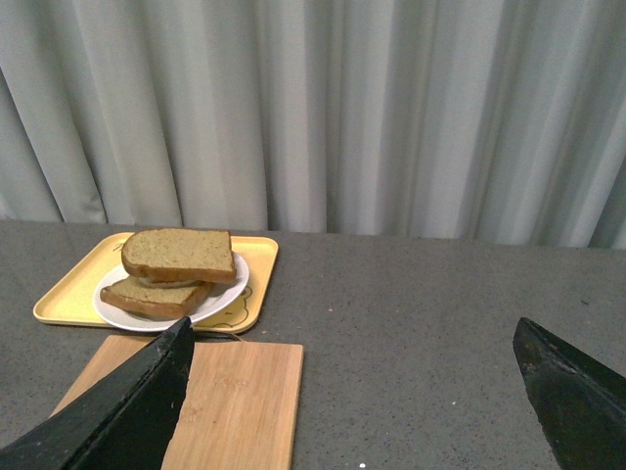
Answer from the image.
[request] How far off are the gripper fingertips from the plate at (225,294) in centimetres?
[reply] 43.2 centimetres.
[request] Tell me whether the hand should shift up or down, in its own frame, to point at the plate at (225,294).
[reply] Down.
